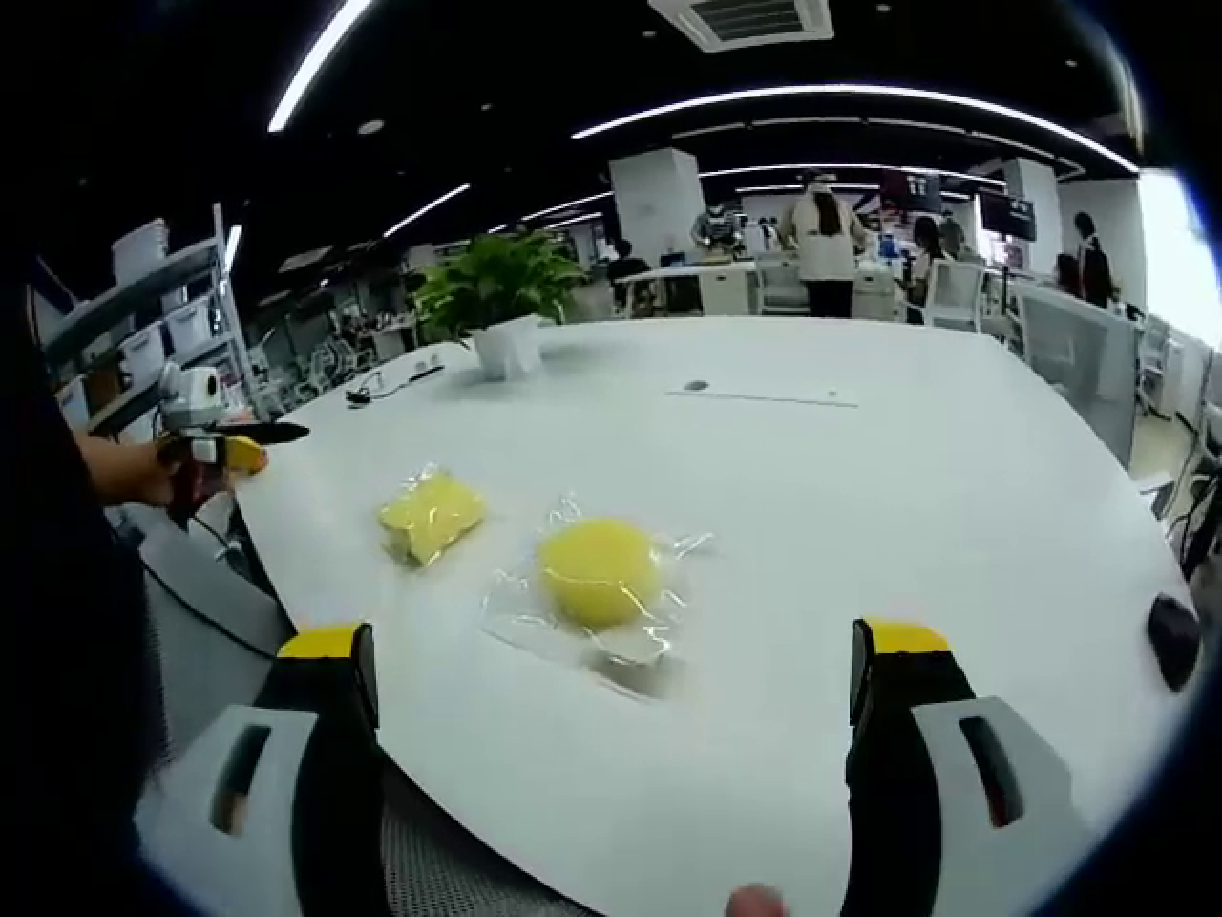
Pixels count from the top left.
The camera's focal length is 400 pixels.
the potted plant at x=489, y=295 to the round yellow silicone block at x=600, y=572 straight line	0.661 m.
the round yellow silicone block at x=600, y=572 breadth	0.074 m.
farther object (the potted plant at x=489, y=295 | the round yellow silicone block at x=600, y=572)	The potted plant.
